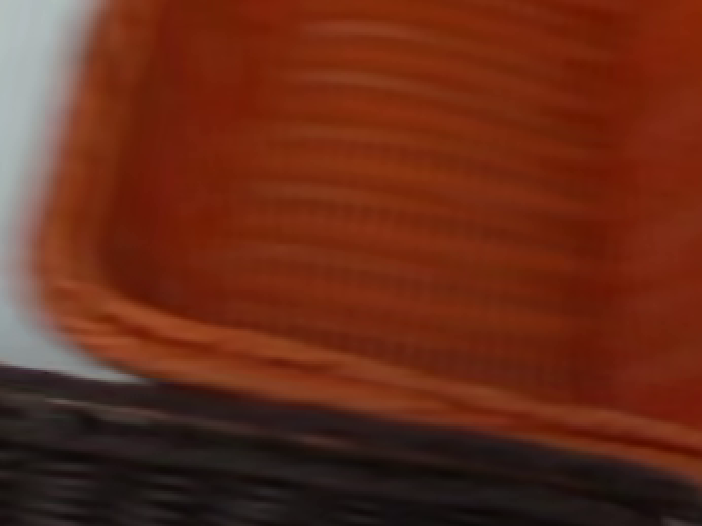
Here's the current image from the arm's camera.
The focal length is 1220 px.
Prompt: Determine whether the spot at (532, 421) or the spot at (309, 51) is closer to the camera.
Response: the spot at (532, 421)

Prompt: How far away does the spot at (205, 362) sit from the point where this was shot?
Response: 10.5 inches

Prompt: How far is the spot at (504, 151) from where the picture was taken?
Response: 16.2 inches

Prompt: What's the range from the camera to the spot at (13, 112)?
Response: 16.3 inches

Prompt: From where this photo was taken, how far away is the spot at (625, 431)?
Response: 10.7 inches

